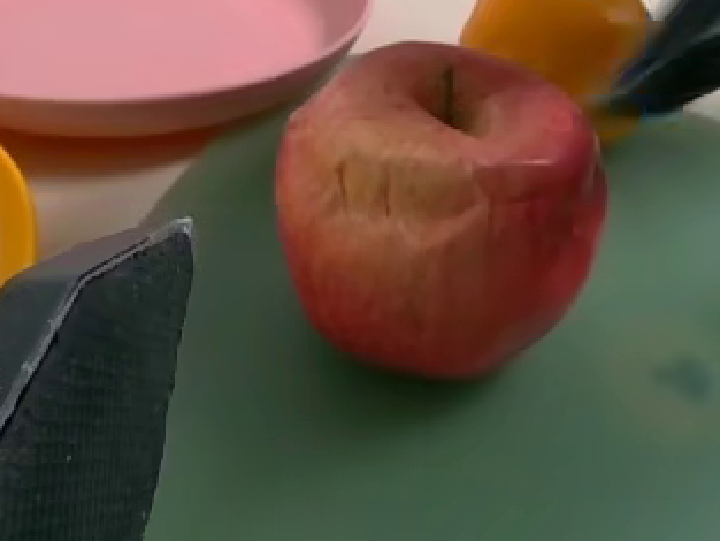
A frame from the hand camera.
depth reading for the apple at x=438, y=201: 0.18 meters
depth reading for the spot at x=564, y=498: 0.20 meters
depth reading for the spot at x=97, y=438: 0.08 meters
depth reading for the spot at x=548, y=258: 0.19 meters
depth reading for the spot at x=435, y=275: 0.19 meters
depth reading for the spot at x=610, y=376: 0.23 meters
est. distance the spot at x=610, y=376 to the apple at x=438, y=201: 0.08 meters
